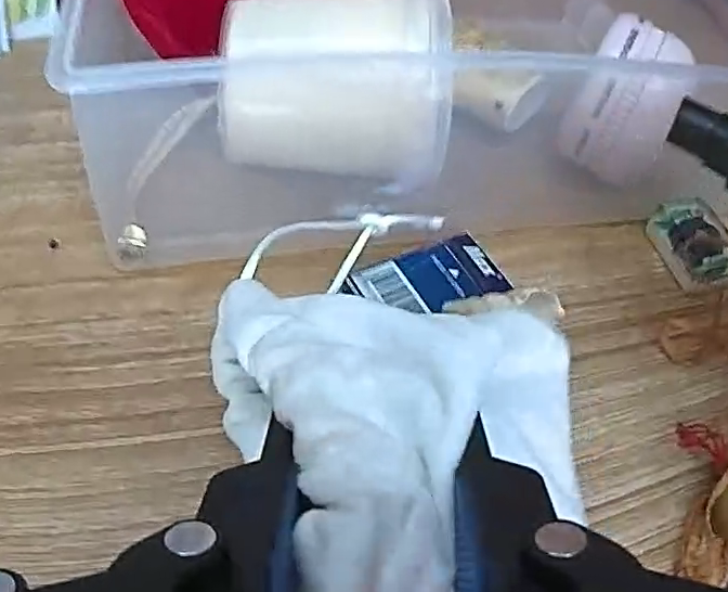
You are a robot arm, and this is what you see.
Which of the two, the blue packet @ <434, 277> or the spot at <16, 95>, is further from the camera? the spot at <16, 95>
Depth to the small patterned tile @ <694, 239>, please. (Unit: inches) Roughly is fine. 9 inches
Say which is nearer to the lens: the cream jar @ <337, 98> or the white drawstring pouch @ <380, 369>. the white drawstring pouch
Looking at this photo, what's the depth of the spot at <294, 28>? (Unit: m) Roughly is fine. 0.18 meters
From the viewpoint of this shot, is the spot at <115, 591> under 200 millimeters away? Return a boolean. true
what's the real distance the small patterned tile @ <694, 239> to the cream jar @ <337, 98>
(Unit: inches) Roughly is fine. 6 inches
